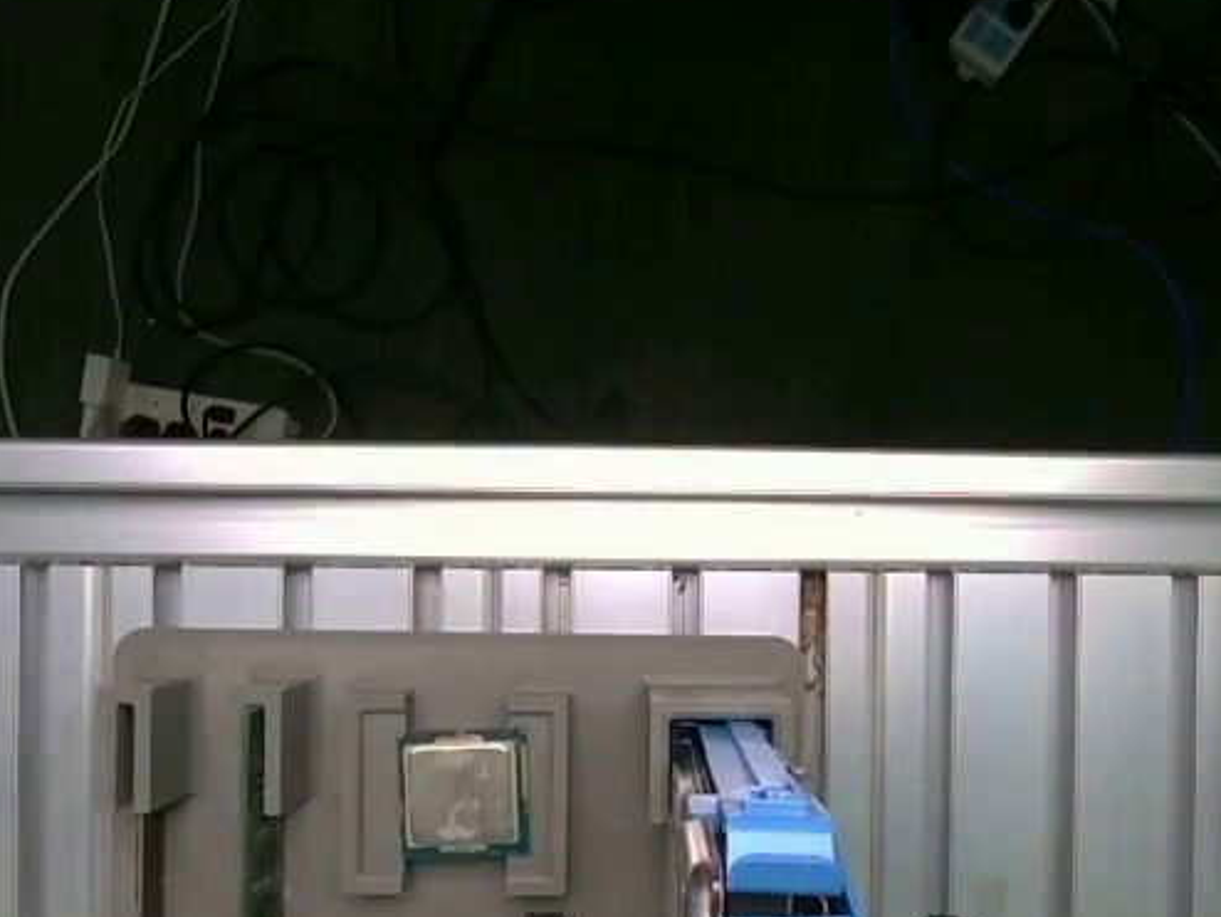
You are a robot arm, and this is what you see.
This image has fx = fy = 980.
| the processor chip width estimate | 3 centimetres |
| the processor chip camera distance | 28 centimetres |
